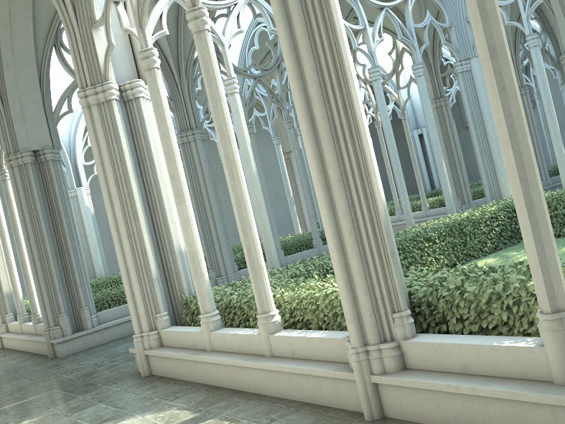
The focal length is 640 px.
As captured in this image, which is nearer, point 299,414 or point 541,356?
point 541,356

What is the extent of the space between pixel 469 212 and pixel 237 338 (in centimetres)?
646

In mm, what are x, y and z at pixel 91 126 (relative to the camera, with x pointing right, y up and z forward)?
(-2653, 1184, 8889)

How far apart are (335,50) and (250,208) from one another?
2213 millimetres

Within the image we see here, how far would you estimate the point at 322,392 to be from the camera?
5778mm

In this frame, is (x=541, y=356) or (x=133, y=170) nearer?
(x=541, y=356)

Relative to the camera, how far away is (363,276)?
514cm

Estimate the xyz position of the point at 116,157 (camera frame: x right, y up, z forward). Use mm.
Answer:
(-2295, 752, 8857)

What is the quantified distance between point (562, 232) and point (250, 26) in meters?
11.8

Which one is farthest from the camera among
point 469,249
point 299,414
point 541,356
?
point 469,249

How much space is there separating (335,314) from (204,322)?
76.0 inches

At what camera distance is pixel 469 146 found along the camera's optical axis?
34940 millimetres

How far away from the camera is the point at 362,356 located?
515cm

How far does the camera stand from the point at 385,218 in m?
5.10

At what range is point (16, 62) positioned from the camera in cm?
1251

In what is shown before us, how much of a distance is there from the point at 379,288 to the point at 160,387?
13.2ft

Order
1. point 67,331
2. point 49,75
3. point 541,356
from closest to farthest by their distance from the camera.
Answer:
point 541,356, point 67,331, point 49,75

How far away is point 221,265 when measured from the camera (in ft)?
48.7

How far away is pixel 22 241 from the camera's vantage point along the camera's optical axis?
14.2m

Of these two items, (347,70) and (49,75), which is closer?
(347,70)

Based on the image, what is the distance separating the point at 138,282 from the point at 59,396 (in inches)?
75.4

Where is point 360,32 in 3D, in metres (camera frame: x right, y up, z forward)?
(2.79, 6.44, 22.67)

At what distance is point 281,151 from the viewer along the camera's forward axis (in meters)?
20.1
